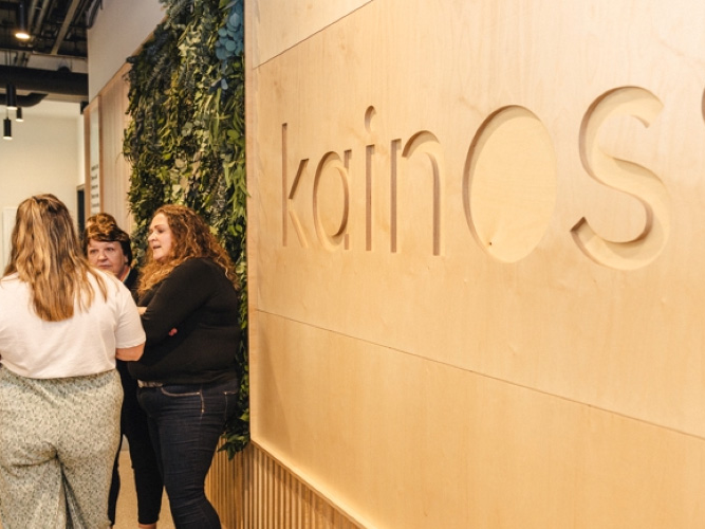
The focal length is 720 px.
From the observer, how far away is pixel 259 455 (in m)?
3.07

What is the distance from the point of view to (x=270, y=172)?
280 cm

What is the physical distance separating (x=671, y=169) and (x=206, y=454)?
2.11 metres

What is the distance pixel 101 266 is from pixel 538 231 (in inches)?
93.6

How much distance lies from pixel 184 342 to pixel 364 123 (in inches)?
44.8

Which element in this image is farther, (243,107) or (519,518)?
(243,107)

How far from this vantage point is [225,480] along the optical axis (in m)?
3.55

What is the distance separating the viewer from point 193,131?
142 inches

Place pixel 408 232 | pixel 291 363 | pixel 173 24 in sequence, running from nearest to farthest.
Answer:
pixel 408 232
pixel 291 363
pixel 173 24

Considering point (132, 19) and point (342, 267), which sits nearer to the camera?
point (342, 267)

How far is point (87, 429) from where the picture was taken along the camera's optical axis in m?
2.27

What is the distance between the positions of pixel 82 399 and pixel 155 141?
2.40 m

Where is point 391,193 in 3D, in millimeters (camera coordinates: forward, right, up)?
(1985, 108, 197)

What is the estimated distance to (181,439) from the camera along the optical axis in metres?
2.71

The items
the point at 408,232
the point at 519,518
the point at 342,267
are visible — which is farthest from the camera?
the point at 342,267

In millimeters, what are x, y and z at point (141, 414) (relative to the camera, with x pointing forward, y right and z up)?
(3140, -929, -657)

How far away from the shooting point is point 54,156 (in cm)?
1106

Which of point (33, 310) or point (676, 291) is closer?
point (676, 291)

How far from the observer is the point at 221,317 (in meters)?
2.77

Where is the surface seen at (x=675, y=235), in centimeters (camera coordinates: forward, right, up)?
(120, 54, 5)

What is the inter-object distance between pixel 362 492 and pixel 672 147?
4.74 ft

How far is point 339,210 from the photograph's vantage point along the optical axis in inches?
89.6

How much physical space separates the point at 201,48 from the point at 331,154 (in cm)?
126
